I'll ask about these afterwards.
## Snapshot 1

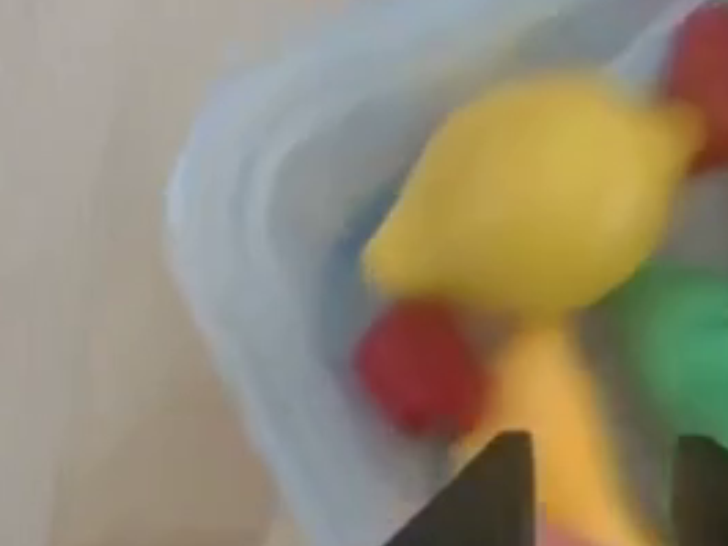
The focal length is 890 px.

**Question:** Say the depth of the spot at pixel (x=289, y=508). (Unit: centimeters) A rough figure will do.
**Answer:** Looks like 21 centimeters.

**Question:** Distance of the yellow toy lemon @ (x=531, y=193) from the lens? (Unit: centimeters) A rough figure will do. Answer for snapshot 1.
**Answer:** I'd say 15 centimeters.

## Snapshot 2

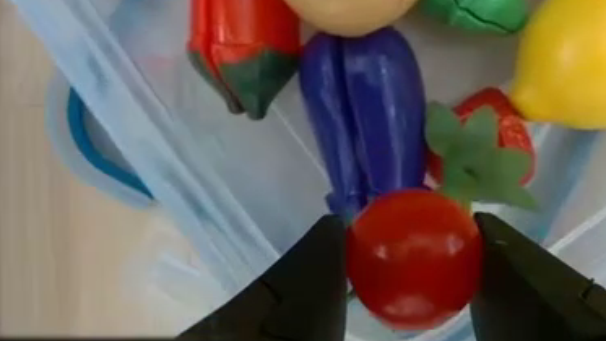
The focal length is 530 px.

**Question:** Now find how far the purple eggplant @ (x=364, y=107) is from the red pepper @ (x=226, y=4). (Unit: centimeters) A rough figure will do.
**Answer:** Around 4 centimeters, point to point.

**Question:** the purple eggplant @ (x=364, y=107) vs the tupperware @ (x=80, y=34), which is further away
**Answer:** Probably the tupperware.

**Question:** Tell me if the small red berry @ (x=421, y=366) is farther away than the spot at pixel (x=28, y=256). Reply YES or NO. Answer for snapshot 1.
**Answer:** NO.

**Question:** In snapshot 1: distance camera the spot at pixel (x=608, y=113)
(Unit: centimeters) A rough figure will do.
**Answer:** 15 centimeters from the camera.

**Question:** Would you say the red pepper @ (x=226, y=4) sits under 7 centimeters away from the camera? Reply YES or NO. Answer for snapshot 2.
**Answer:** NO.

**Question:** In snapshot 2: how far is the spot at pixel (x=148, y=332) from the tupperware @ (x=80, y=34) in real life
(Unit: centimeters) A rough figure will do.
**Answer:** Just about 10 centimeters.

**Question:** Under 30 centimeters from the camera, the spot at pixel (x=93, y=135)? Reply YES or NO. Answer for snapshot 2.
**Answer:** YES.

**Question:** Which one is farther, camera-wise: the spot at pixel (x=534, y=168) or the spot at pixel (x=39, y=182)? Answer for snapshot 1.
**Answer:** The spot at pixel (x=39, y=182).

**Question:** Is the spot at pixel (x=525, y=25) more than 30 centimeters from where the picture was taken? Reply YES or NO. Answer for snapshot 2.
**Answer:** NO.

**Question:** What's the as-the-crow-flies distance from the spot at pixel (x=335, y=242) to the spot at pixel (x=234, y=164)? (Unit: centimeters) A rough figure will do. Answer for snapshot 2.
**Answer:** I get 9 centimeters.

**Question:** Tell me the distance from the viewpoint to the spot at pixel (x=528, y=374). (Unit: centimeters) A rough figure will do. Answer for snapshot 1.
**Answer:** The camera is 16 centimeters from the spot at pixel (x=528, y=374).

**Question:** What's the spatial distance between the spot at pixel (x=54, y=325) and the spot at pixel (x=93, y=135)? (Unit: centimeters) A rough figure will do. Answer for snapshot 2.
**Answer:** roughly 7 centimeters

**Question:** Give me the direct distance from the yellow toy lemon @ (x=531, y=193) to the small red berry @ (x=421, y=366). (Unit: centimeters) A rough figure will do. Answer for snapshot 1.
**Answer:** Around 4 centimeters, point to point.

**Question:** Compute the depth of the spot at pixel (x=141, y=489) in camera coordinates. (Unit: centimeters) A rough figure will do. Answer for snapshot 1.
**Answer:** Maybe 21 centimeters.

